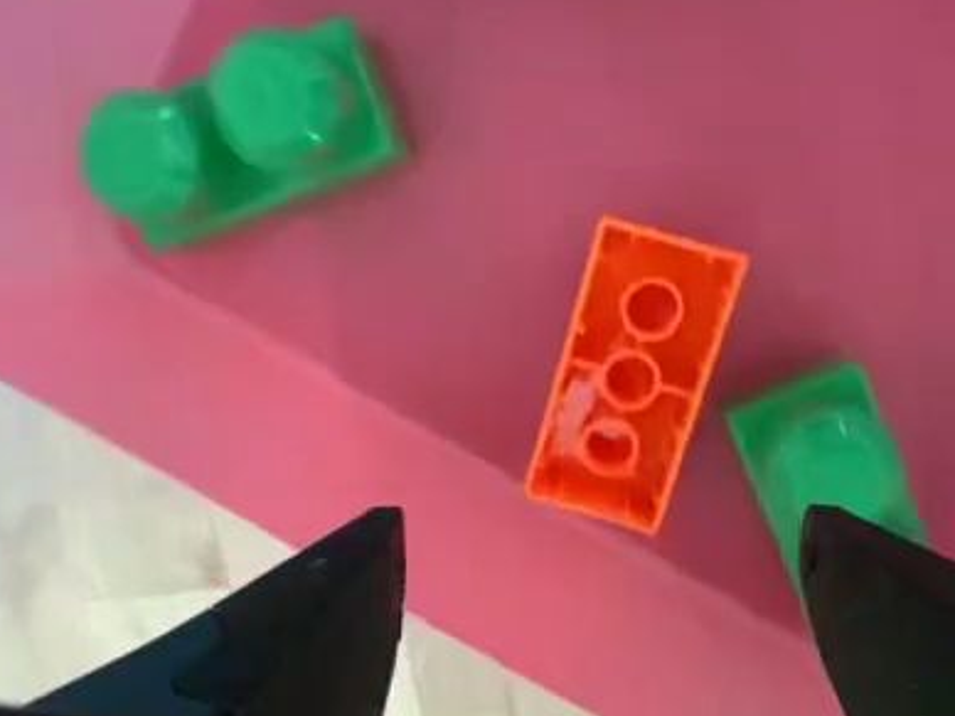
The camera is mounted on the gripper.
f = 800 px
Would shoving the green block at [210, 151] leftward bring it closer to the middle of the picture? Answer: no
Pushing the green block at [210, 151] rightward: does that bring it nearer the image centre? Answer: yes
